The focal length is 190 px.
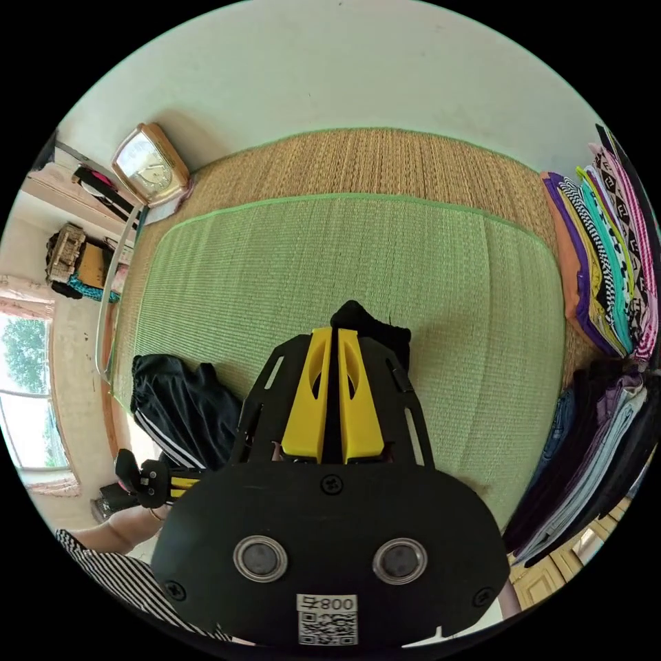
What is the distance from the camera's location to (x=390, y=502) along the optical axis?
0.129 ft

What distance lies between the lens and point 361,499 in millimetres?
41

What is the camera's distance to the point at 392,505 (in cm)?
3.9

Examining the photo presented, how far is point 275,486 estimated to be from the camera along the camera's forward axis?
43 mm

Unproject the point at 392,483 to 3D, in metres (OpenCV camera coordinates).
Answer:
(0.019, 0.041, 0.044)

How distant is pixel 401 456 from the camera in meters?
0.056

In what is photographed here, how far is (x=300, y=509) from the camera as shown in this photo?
0.125 ft

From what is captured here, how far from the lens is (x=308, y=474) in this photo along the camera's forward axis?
4.6 centimetres

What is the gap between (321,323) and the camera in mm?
213

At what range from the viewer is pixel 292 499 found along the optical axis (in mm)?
40

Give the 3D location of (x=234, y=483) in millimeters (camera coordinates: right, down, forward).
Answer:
(-27, 42, 42)
